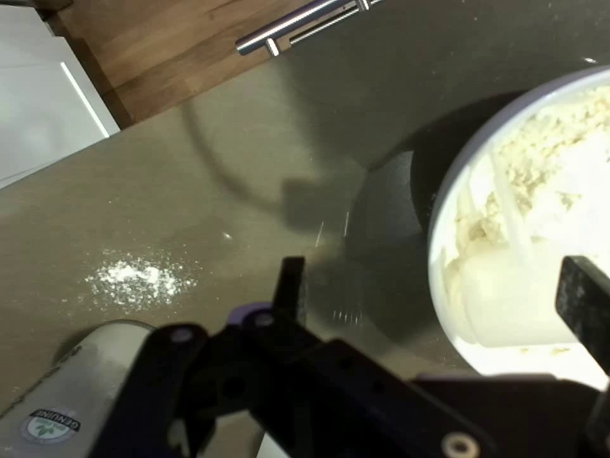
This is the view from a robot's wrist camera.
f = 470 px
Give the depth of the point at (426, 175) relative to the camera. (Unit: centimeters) 25.8 cm
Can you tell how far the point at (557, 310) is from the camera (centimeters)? 15.5 cm
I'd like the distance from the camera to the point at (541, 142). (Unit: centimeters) 19.5 cm
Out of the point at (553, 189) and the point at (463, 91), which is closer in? the point at (553, 189)
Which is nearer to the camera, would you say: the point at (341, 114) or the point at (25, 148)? the point at (341, 114)
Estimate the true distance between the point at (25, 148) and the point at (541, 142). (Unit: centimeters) 96.8 cm
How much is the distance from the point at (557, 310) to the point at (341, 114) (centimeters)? 14.9 cm
